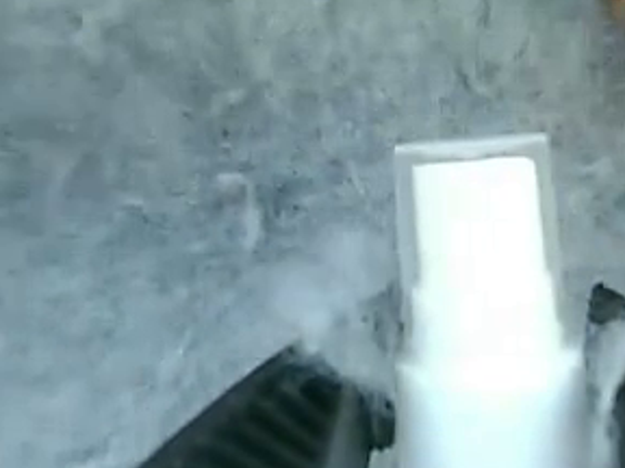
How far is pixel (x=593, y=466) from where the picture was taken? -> About 0.11 metres.
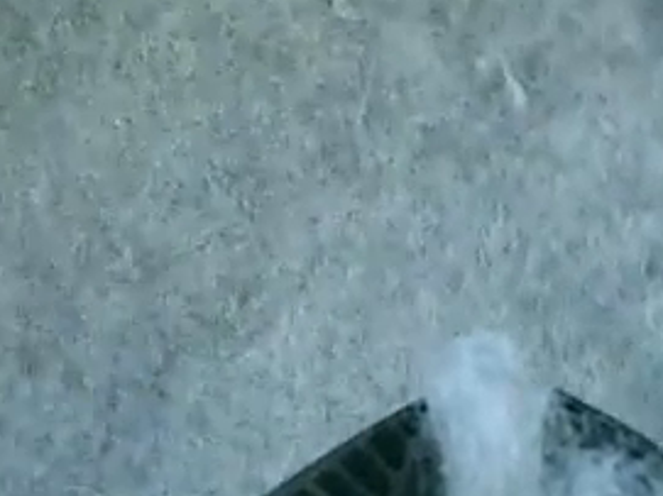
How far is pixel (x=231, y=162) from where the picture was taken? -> About 0.25 metres.
